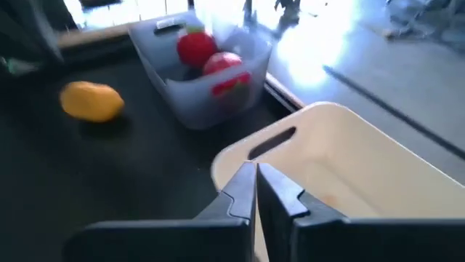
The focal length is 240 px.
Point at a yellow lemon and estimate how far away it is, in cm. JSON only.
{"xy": [92, 102], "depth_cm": 29.6}
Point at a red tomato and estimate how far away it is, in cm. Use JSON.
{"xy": [196, 46], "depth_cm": 36.1}
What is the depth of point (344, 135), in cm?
22.7
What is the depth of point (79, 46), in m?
0.443
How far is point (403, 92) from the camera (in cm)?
171.4
